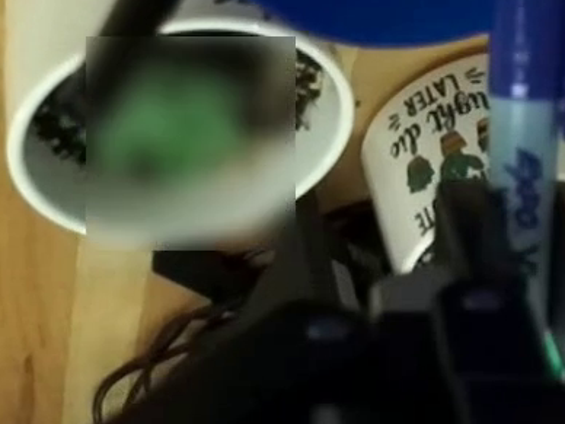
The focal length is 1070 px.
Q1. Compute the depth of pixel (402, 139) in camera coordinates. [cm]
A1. 32.4 cm

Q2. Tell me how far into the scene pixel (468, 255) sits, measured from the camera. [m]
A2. 0.142 m

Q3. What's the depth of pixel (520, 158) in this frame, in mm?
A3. 152 mm

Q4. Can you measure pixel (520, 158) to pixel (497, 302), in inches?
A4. 1.3 in

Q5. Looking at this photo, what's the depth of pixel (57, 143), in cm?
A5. 26.2 cm

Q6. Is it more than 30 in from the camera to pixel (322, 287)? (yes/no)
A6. No

